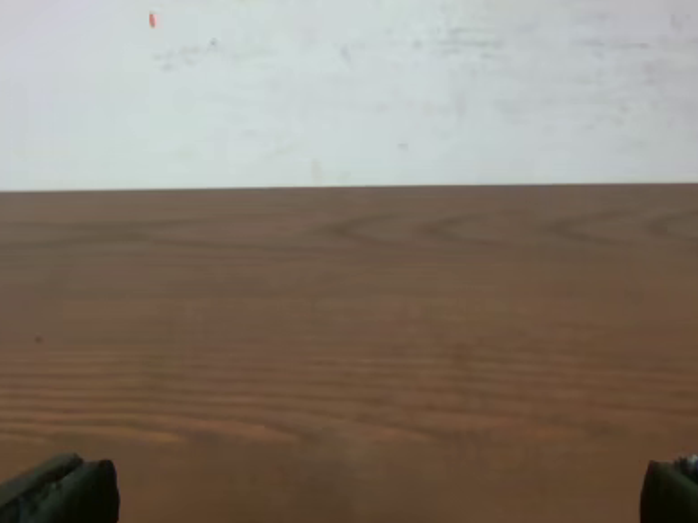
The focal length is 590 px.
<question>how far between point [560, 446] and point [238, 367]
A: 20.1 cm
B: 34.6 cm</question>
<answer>A</answer>
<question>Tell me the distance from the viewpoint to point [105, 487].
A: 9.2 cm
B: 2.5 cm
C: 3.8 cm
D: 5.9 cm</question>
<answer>A</answer>
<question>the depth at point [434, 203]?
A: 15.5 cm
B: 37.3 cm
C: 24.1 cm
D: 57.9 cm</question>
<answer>D</answer>
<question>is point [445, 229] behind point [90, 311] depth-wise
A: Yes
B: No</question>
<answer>A</answer>
